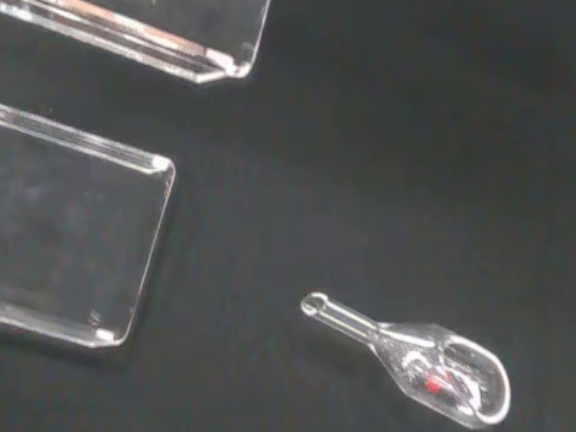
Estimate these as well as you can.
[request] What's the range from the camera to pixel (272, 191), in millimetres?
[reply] It's 446 millimetres away.
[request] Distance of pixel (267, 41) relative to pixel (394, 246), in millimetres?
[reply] roughly 137 millimetres
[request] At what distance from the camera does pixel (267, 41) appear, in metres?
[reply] Roughly 0.491 metres.
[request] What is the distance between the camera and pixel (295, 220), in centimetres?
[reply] It's roughly 44.3 centimetres from the lens.
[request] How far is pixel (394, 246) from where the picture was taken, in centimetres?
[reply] Maybe 45.5 centimetres.
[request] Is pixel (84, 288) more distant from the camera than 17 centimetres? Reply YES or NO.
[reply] YES.
